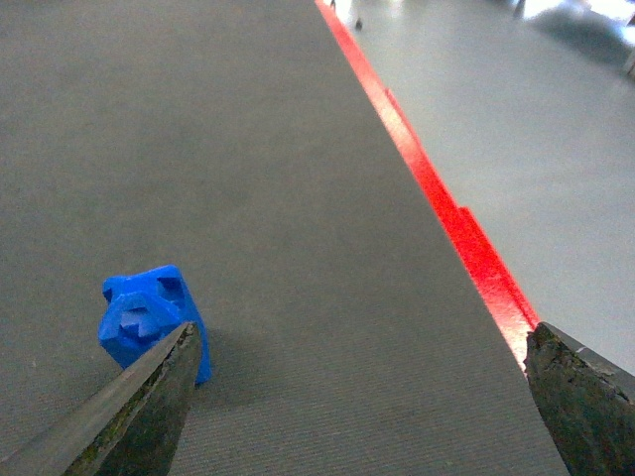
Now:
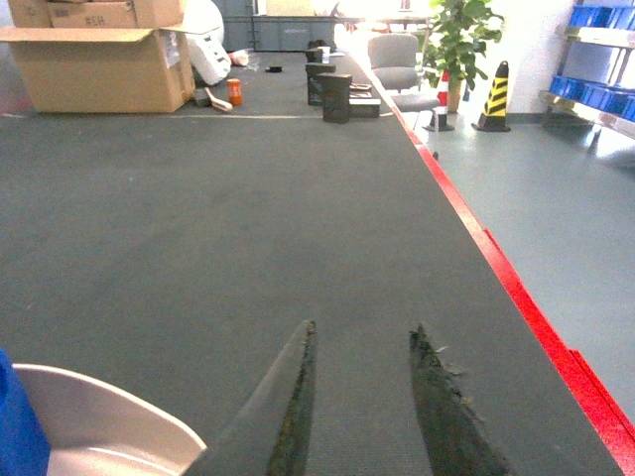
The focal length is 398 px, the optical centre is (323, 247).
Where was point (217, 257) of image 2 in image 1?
[67, 147]
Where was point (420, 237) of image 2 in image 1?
[312, 104]
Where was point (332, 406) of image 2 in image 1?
[198, 297]
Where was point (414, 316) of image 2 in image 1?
[297, 191]
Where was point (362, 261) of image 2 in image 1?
[244, 136]
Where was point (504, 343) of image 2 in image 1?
[393, 208]
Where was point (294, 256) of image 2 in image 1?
[163, 137]
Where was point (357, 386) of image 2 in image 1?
[228, 272]
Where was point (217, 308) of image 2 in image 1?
[65, 207]
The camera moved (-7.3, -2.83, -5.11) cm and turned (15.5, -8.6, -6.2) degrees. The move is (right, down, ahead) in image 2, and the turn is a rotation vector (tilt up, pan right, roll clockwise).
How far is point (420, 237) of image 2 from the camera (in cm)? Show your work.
Match in image 1: (312, 104)
Lens distortion: small
Without the rotation = (312, 104) rotated by (-15.5, 8.6, 6.2) degrees = (380, 219)
Disparity in x = 380 - 420 = -40 px
Pixels from centre = 380 - 323 = 57 px
Depth = (focal length · move right - pixels from centre · move ahead) / disparity = (398 · (-7.3) - 57 · (-5.11)) / (-40) = (-2905.4 - (-291.27)) / (-40) = -2614.13 / (-40) = 65.4 cm
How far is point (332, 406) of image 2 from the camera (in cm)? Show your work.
Match in image 1: (198, 297)
Lens distortion: small
Without the rotation = (198, 297) rotated by (-15.5, 8.6, 6.2) degrees = (244, 397)
Disparity in x = 244 - 332 = -88 px
Pixels from centre = 244 - 323 = -79 px
Depth = (focal length · move right - pixels from centre · move ahead) / disparity = (398 · (-7.3) - (-79) · (-5.11)) / (-88) = (-2905.4 - 403.69) / (-88) = -3309.09 / (-88) = 37.6 cm
